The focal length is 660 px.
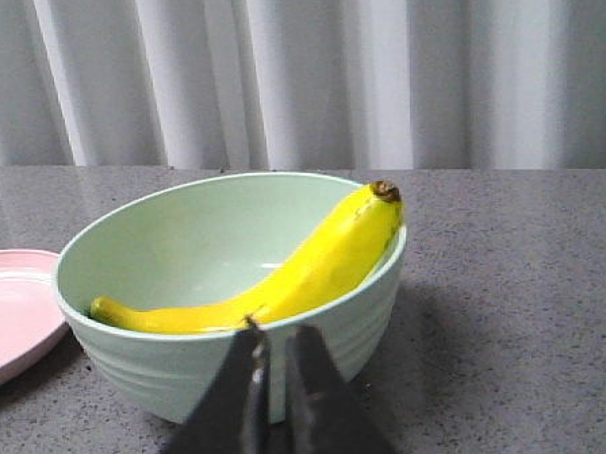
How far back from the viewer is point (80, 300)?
0.37 meters

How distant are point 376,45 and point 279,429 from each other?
0.60m

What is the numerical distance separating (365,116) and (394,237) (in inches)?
14.60

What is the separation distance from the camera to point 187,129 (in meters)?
0.77

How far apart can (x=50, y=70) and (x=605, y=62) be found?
612mm

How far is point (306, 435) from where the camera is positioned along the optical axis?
0.08 meters

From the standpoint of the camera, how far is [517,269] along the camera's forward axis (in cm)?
49.5

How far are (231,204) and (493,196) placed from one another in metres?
0.27

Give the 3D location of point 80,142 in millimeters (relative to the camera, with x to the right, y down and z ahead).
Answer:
(-279, -106, 815)

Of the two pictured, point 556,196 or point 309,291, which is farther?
point 556,196

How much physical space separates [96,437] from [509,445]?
22.0 cm

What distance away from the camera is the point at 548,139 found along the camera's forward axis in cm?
65.2

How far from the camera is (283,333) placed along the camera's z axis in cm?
28.8

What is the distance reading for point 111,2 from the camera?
0.73m

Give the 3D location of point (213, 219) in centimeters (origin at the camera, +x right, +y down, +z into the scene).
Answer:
(-6.3, -0.5, 46.2)

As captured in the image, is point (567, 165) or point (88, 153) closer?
point (567, 165)

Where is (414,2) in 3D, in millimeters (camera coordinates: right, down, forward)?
(105, -213, 624)

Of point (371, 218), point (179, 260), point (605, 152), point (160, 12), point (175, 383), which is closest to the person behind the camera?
point (175, 383)

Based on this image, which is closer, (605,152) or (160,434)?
(160,434)

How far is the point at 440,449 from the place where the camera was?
345mm

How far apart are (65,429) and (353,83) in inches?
17.94

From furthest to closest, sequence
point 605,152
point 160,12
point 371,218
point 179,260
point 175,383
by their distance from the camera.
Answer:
point 160,12 → point 605,152 → point 179,260 → point 371,218 → point 175,383

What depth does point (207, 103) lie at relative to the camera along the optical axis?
2.490 feet
